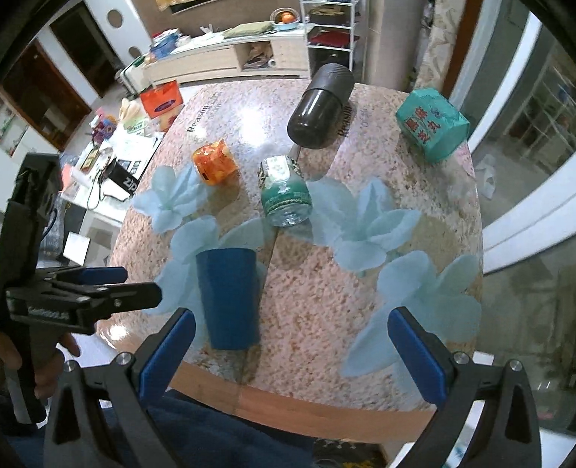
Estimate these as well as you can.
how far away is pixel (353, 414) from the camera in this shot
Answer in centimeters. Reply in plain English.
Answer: The scene depth at pixel (353, 414) is 22.4 centimetres.
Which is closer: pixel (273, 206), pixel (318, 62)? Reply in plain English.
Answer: Pixel (273, 206) and pixel (318, 62) differ in depth, and the closer of them is pixel (273, 206).
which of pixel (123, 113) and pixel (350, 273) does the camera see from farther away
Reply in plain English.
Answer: Between pixel (123, 113) and pixel (350, 273), the greater distance from the camera belongs to pixel (123, 113).
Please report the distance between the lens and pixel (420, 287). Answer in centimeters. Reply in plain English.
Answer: The distance between the lens and pixel (420, 287) is 27.0 centimetres.
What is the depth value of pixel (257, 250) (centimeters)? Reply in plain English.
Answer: In this image, the depth of pixel (257, 250) is roughly 32.0 centimetres.
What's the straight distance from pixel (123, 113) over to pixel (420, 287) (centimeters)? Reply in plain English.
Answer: The segment joining pixel (123, 113) and pixel (420, 287) has a length of 133.8 centimetres.
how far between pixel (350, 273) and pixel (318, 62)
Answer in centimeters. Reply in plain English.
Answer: The real-world distance between pixel (350, 273) and pixel (318, 62) is approximately 176.2 centimetres.
